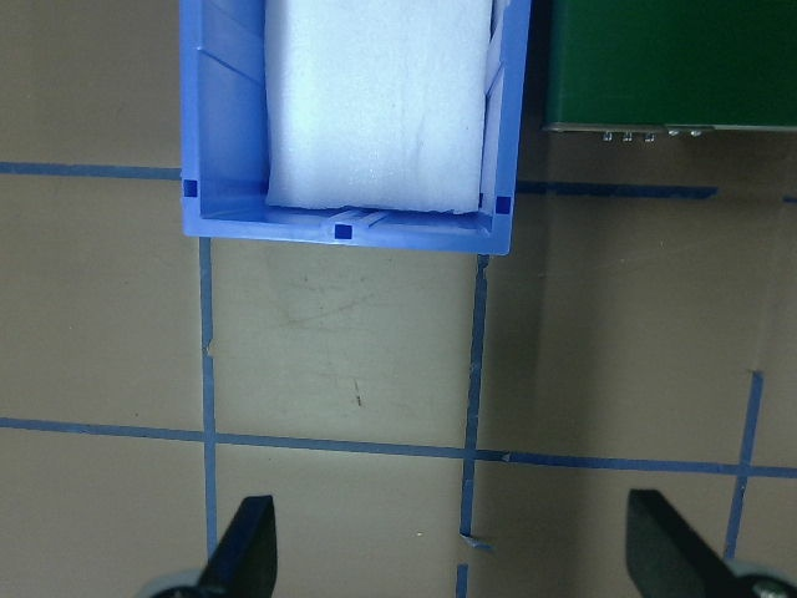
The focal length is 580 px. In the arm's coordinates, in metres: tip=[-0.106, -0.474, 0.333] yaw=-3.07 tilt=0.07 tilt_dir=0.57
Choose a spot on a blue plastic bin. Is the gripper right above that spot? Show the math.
Blue plastic bin: at (222, 71)
Spot straight below the gripper: (442, 310)
Gap right in the picture ~ -0.139 m
Gap up in the picture ~ 0.174 m
Picture right, in the arm's axes = (cos(yaw), sin(yaw)) = (cos(-3.07), sin(-3.07)) = (-0.997, -0.072)
Picture up, in the arm's axes = (-sin(yaw), cos(yaw)) = (0.072, -0.997)
Move = gap right * picture right + gap up * picture up = -0.139 * (-0.997, -0.072) + 0.174 * (0.072, -0.997) = (0.151, -0.163) m
New position = tip + move = (-0.106, -0.474) + (0.151, -0.163) = (0.045, -0.637) m
Distance to move = sqrt(0.151**2 + (-0.163)**2) = 0.222 m
Lined up (within 0.02 m)? 0.222 >= 0.02, so no
